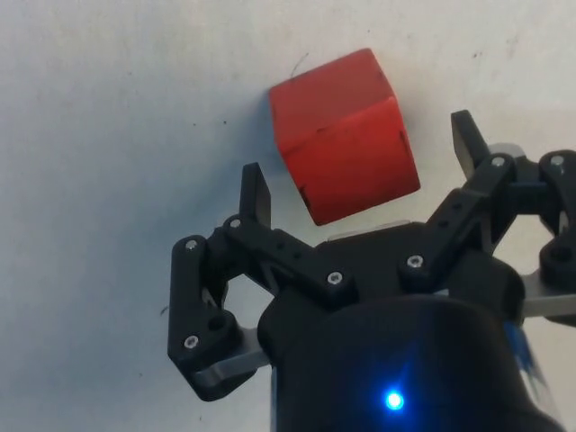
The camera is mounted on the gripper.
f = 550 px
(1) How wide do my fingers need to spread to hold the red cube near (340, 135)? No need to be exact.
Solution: Looks like 0.05 m.
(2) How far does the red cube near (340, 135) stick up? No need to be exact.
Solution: It stands 0.05 m high.
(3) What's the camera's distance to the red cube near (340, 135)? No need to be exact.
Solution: That's 0.21 m.
